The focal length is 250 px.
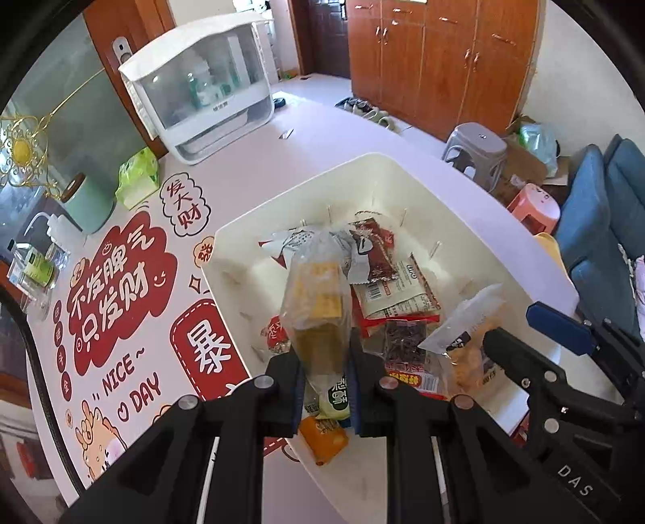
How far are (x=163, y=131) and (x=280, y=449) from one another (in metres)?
0.542

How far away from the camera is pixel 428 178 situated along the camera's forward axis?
360 mm

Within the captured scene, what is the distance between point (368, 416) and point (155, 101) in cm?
52.1

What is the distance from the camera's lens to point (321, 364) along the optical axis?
0.285 feet

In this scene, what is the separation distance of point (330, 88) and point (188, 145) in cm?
240.3

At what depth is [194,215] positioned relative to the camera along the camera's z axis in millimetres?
379

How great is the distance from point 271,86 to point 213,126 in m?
2.734

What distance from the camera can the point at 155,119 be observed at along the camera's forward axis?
318mm

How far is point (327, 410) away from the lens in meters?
0.179

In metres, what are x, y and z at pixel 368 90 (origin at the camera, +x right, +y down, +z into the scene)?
(0.397, -1.532, 1.641)

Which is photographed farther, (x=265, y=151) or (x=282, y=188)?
(x=265, y=151)

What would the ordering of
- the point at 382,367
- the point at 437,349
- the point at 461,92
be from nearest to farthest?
the point at 382,367, the point at 437,349, the point at 461,92

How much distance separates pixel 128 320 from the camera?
0.990 ft

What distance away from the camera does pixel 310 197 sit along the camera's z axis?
10.82 inches

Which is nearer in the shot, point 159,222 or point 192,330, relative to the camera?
point 192,330

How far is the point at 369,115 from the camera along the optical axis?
1.624 meters

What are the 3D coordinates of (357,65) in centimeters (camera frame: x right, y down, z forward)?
(30.3, -170.6, 149.0)

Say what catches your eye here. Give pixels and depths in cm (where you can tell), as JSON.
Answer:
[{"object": "white bin", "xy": [407, 177], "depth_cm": 25.5}, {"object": "pale green canister", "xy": [86, 205]}, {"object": "white lidded cabinet", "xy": [201, 84], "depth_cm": 33.5}, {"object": "orange packet", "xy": [324, 439], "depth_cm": 17.2}, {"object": "red-and-white printed mat", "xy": [120, 294], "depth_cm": 32.7}]
